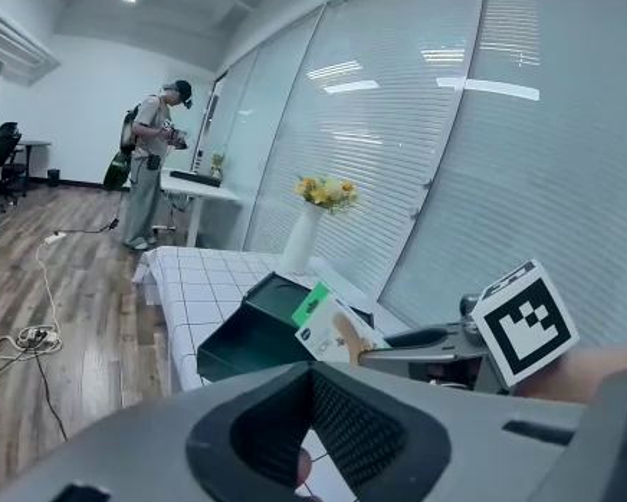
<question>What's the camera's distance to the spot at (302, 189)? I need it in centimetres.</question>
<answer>65.3 cm from the camera.</answer>
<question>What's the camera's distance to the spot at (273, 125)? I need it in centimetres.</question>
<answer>138.5 cm from the camera.</answer>
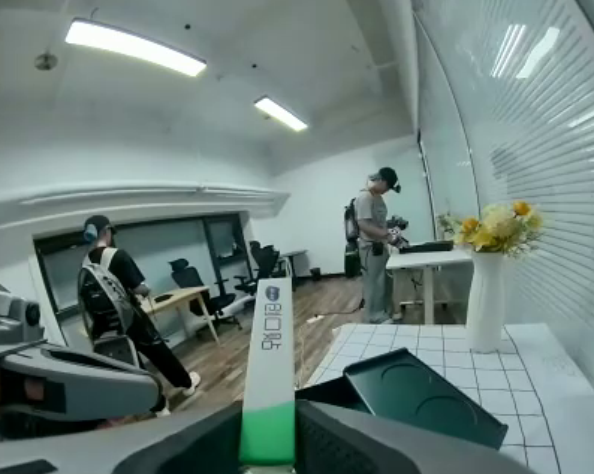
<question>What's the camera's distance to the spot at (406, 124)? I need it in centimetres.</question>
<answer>396.8 cm from the camera.</answer>
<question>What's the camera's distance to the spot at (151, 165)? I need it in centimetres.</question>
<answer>273.4 cm from the camera.</answer>
